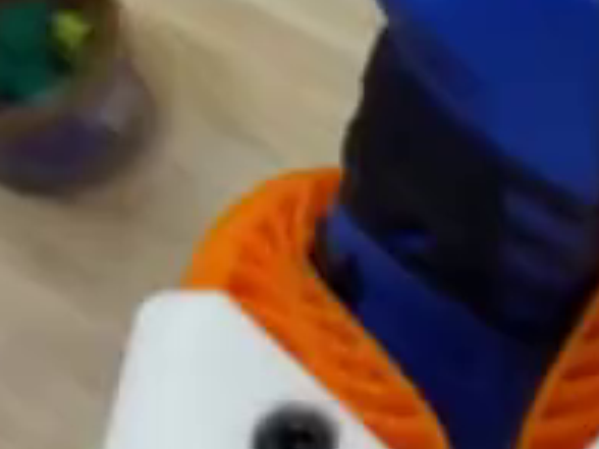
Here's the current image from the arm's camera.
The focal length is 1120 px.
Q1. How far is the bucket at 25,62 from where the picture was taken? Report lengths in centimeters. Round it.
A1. The camera is 73 cm from the bucket at 25,62.

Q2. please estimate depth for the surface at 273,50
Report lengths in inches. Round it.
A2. Maybe 31 in.

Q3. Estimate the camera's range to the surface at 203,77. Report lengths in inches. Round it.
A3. Roughly 31 in from the viewpoint.

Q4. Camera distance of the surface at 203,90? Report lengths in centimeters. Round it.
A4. The surface at 203,90 sits about 78 cm away.

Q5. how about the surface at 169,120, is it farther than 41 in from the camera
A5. No

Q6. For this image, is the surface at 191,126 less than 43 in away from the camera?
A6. Yes

